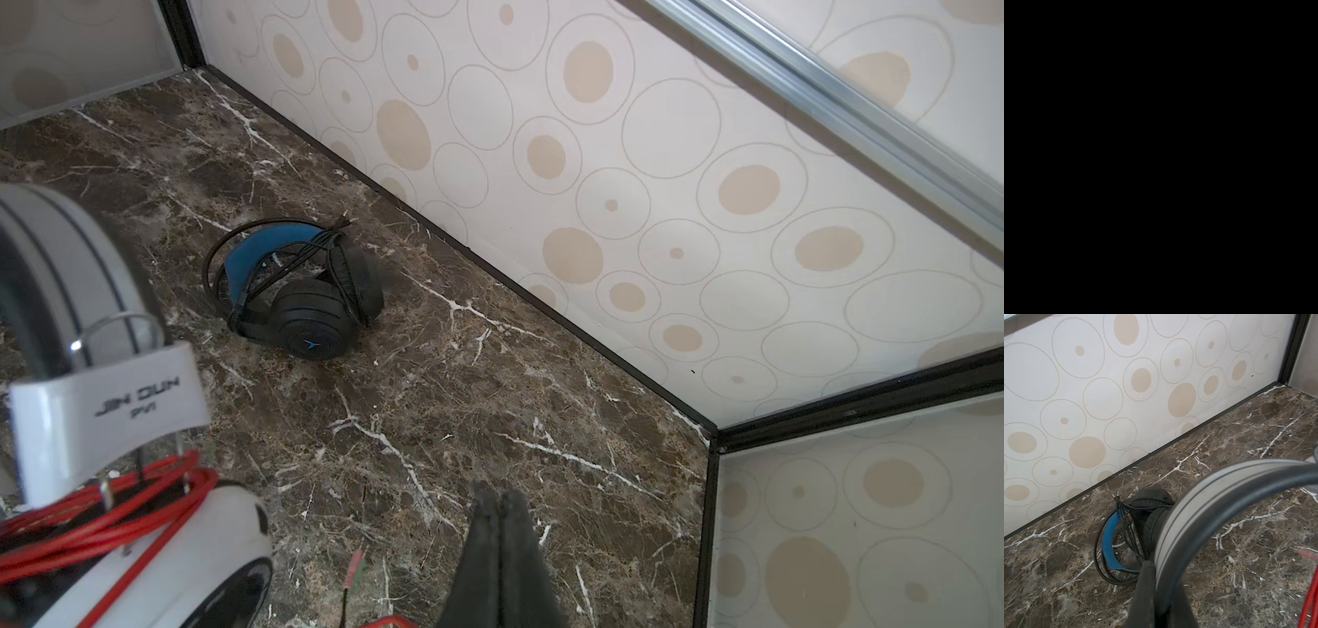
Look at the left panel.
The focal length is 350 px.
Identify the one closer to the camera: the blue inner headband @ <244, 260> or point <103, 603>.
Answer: That's point <103, 603>.
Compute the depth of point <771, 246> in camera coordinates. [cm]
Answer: Looks like 42.8 centimeters.
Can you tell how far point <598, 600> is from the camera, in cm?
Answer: It's 44.0 centimeters away.
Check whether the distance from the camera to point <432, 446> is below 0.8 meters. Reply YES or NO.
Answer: YES.
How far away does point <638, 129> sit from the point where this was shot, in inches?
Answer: 16.4 inches or so.
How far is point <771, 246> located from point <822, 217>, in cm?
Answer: Close to 5.2 centimeters.
